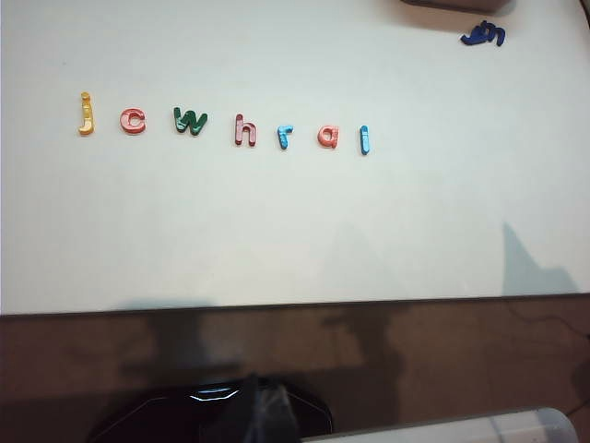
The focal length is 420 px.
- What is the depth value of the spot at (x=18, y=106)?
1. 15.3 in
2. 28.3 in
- 1
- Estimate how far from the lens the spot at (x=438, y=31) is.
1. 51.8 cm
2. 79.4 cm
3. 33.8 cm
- 1
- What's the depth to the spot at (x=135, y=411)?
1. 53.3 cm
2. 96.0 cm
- 2
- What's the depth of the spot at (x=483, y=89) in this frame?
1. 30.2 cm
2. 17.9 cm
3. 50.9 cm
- 3
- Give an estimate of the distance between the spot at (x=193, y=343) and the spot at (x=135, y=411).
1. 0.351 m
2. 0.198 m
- 2
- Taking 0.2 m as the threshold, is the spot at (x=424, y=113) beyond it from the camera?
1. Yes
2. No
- 1
